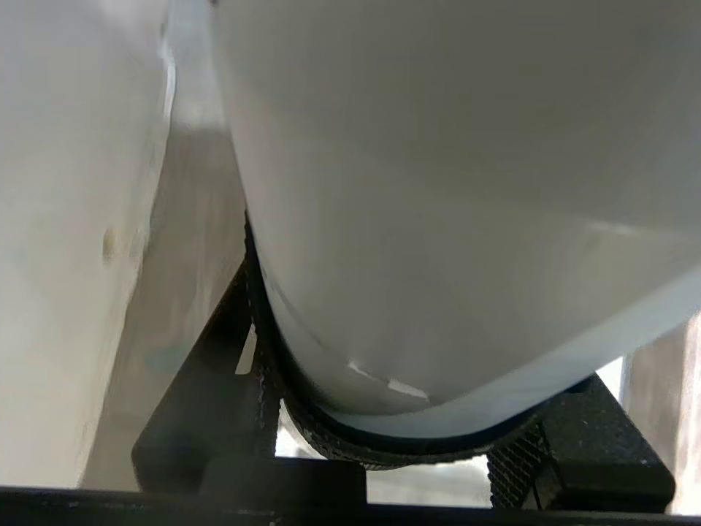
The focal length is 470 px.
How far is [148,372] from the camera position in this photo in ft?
0.980

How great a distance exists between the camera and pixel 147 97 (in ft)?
0.977

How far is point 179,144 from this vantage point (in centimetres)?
31.0

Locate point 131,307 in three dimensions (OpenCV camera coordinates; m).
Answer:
(-0.142, 0.029, 0.298)

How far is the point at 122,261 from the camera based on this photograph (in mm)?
292

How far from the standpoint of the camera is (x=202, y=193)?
31.0 centimetres

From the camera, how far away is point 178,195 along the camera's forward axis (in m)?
0.308

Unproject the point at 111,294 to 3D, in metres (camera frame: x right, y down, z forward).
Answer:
(-0.150, 0.019, 0.287)

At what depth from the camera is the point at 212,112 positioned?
0.315m

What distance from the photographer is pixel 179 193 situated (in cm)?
30.8

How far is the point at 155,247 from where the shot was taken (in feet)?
0.993
